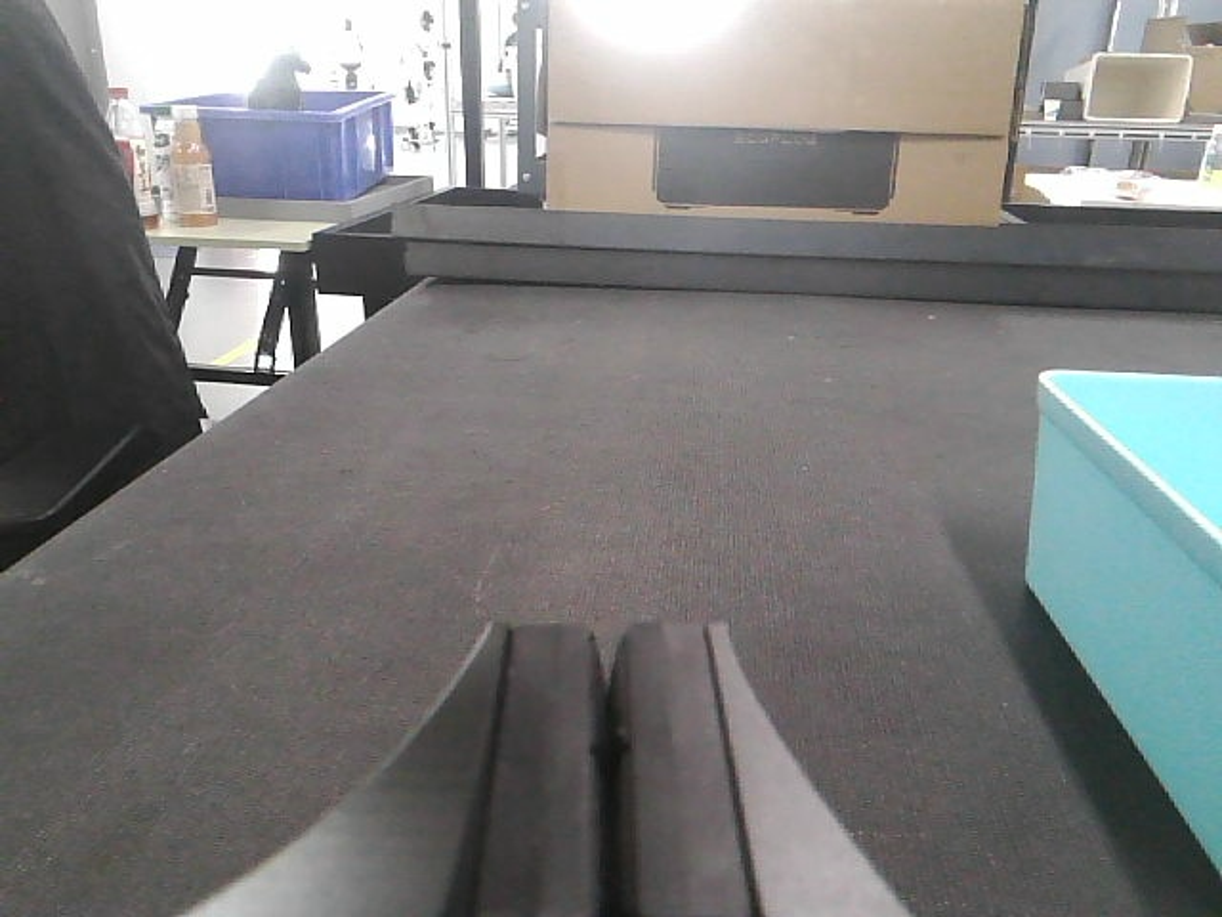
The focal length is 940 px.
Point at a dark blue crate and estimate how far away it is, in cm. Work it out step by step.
Position in the image: (289, 144)
Opposite edges: (269, 109), (269, 197)
Size in pixels = 197 - 109 = 88 px
Actual size ~ 12.7 cm
Depth = focal length * actual size / size in pixels = 940 * 12.7 / 88 = 135.7 cm
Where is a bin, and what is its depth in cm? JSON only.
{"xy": [1131, 575], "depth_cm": 34.2}
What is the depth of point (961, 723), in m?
0.352
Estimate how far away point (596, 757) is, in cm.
8.7
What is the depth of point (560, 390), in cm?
69.6
